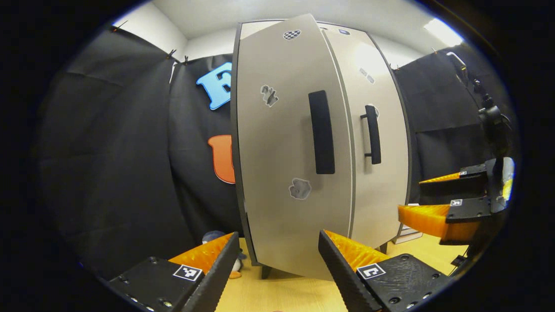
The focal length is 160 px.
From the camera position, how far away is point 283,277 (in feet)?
1.325

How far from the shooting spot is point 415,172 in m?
0.891

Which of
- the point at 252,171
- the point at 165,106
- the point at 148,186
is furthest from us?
the point at 165,106

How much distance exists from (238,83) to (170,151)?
2.203 feet

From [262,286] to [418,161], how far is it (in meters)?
1.368

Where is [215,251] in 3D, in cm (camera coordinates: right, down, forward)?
(-5.1, 8.5, 10.0)

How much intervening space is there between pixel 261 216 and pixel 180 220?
683mm

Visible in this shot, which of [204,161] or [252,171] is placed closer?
[252,171]

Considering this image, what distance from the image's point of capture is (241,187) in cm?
36.7

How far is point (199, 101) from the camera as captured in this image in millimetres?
855

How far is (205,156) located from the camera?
835 mm

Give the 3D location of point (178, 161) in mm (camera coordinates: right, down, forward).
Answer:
(-557, 26, 777)

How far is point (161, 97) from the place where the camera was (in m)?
0.705

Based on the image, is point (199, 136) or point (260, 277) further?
point (199, 136)

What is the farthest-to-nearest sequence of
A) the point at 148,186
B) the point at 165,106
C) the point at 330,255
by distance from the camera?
the point at 165,106 > the point at 148,186 > the point at 330,255

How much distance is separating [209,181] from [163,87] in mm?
727

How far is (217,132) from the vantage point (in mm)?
868

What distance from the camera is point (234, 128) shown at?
1.209 ft

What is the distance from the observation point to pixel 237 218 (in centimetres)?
84.5

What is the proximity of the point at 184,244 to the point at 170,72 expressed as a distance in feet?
4.029

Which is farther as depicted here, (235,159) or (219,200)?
(219,200)

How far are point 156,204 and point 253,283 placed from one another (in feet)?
2.019

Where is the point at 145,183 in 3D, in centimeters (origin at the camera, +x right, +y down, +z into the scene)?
(-64.4, 13.7, 57.3)
